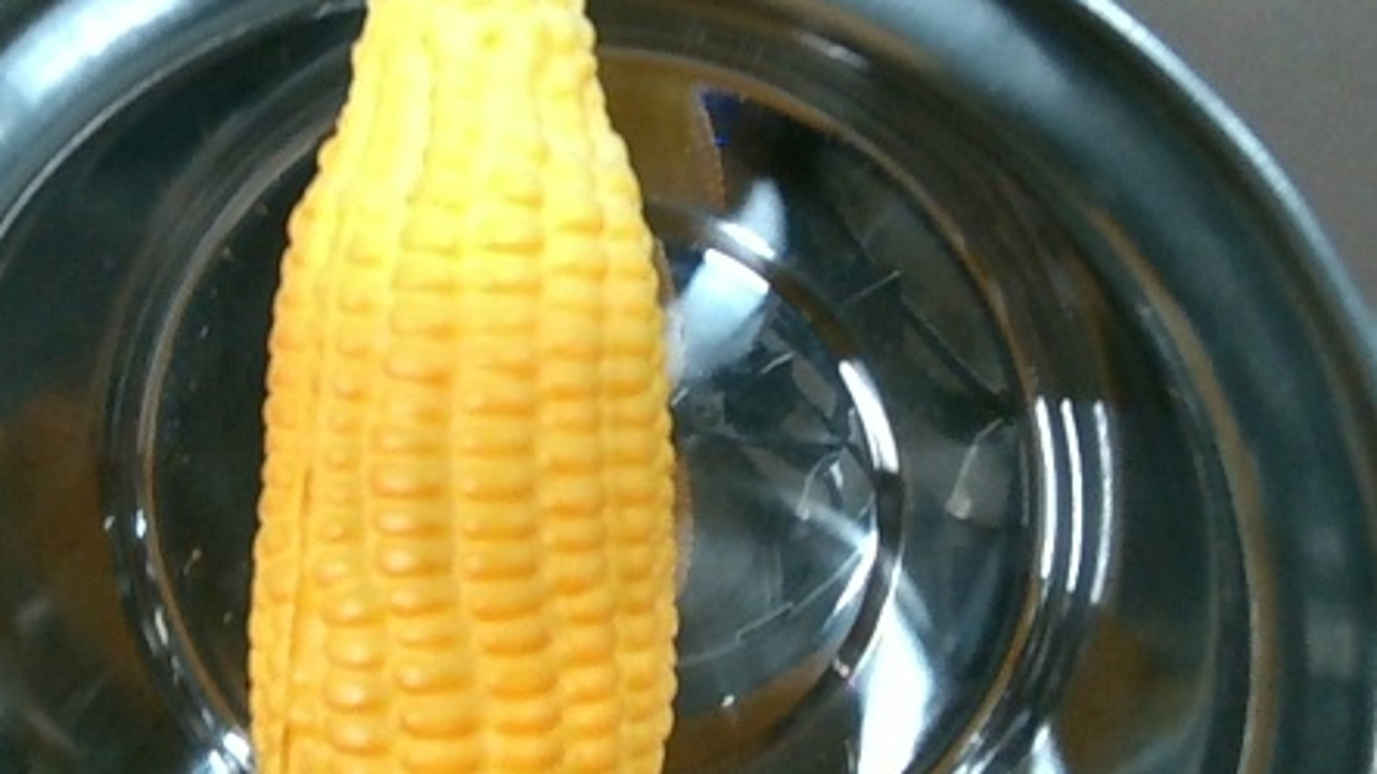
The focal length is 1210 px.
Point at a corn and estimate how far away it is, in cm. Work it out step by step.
Location: (467, 511)
Edges: (265, 463), (675, 475)
Apparent span = √((675 - 265)² + (475 - 463)²) = 410 px
Actual span ≈ 4.4 cm
Distance = focal length · actual span / apparent span = 1210 · 4.4 / 410 = 13.0 cm
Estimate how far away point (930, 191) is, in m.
0.195
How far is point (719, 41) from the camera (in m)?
0.177
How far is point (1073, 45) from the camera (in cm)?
14.8
